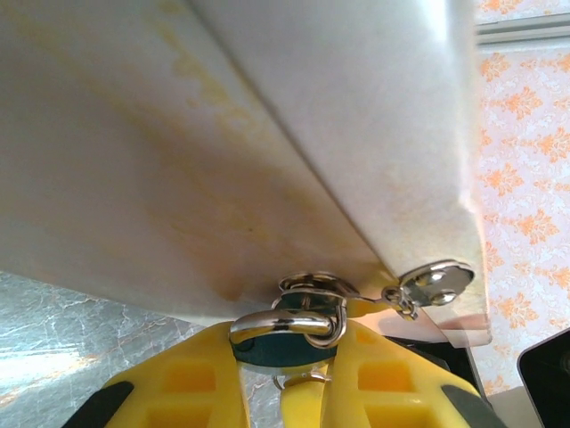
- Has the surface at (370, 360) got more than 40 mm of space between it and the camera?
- Yes
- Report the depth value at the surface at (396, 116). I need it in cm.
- Estimated at 4.1 cm.
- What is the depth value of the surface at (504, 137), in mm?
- Looks like 628 mm.
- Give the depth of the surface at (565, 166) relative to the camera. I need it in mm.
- I'd say 570 mm.
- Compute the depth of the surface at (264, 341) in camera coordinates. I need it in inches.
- I'd say 3.1 in.
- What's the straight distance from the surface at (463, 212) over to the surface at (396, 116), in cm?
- Straight line: 2.1 cm.
